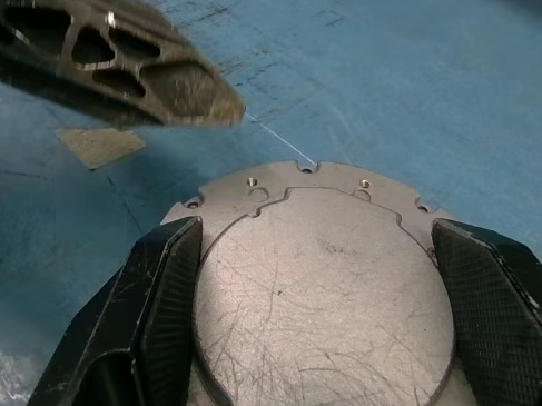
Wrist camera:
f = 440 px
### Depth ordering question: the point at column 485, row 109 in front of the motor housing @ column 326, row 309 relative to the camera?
no

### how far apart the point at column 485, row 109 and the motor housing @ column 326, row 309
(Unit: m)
Approximately 0.175 m.

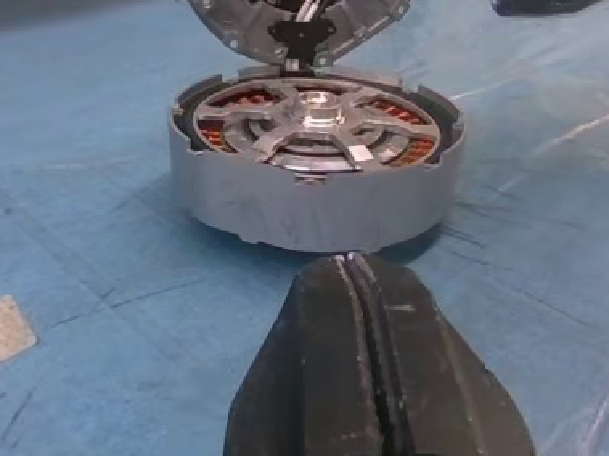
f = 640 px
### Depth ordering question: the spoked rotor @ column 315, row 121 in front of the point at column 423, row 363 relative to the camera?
no

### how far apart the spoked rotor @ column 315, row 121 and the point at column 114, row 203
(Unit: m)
Approximately 0.074 m.

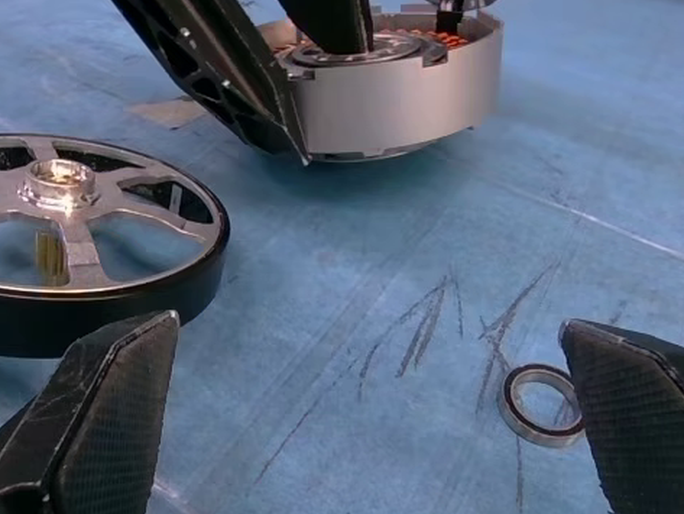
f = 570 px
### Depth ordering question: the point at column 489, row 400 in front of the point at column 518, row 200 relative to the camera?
yes

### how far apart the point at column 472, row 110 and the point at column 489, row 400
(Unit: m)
Approximately 0.089 m.

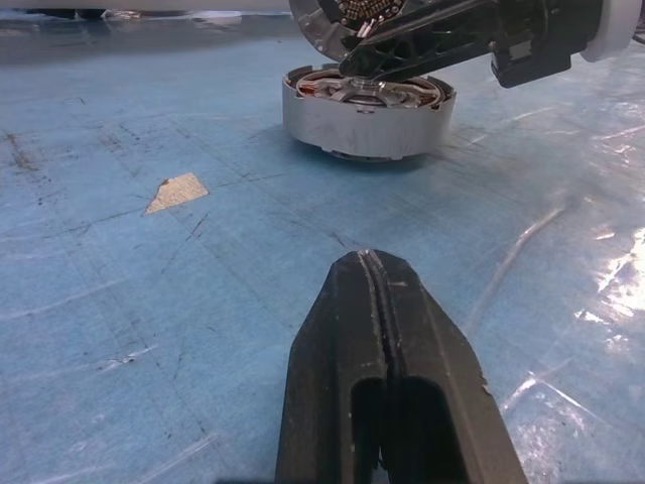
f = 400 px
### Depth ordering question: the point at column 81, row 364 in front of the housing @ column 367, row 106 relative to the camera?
yes

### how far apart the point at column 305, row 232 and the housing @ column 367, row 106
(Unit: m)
Approximately 0.071 m.

